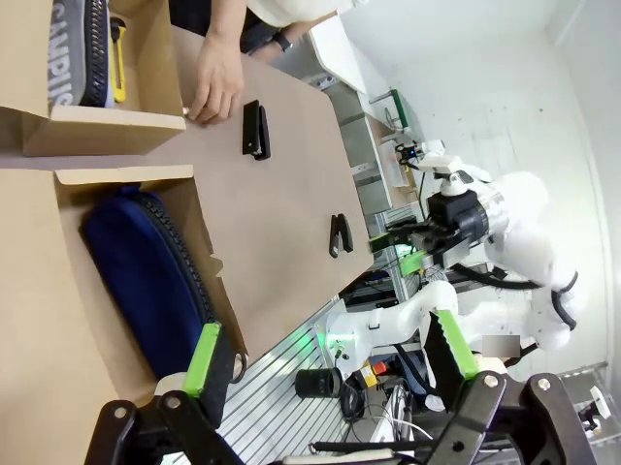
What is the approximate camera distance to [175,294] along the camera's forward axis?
336 mm

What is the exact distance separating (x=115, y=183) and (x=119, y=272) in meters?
0.096

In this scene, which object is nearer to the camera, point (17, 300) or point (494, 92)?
point (17, 300)

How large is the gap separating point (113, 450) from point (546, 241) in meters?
0.617

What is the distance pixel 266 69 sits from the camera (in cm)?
78.8

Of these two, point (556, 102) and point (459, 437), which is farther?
point (556, 102)

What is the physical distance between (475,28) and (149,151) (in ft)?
11.809

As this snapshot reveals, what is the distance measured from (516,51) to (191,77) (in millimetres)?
3737

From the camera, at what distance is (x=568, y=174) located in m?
2.809

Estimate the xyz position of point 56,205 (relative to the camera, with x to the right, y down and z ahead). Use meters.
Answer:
(-0.212, -0.027, 0.239)

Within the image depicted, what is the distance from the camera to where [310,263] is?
78.0 cm

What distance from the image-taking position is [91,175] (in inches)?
10.94

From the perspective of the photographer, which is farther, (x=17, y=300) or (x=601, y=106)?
(x=601, y=106)

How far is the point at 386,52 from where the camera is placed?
3260 mm

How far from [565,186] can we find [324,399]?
3.267 meters

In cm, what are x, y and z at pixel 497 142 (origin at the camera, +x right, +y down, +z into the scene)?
(188.3, -96.1, 313.3)

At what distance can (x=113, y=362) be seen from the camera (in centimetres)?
33.4

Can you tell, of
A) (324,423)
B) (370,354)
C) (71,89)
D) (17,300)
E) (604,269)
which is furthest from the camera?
(604,269)

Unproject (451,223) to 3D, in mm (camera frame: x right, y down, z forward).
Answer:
(204, -21, 483)

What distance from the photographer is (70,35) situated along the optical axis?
25.8 cm

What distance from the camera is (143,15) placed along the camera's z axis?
1.344 ft

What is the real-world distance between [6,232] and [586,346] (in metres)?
4.307

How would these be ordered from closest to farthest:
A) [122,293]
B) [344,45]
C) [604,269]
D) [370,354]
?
1. [122,293]
2. [370,354]
3. [344,45]
4. [604,269]
